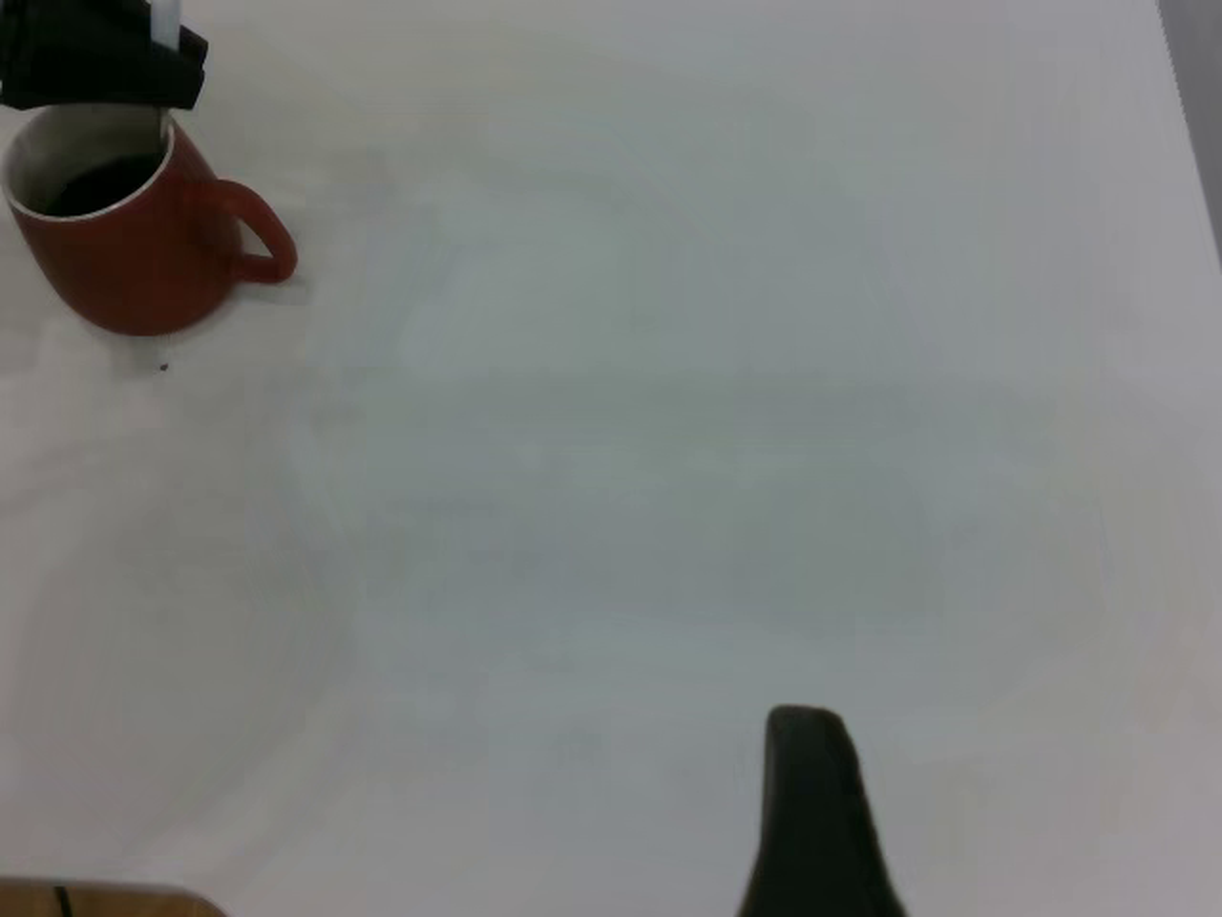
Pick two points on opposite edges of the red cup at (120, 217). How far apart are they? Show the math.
Real size: about 8.7 cm
Endpoints: (37, 259), (211, 172)
Size in pixels = sqrt((211 - 37)^2 + (259 - 172)^2) = 195 px
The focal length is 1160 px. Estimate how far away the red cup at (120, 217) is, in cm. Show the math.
Distance = focal length * real size / size in pixels = 1160 * 8.7 / 195 = 51.8 cm
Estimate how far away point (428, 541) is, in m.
0.517
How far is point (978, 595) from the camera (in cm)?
49.9
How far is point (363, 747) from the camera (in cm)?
47.3
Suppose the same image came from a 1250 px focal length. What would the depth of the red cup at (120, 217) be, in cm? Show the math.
Distance = focal length * real size / size in pixels = 1250 * 8.7 / 195 = 55.8 cm
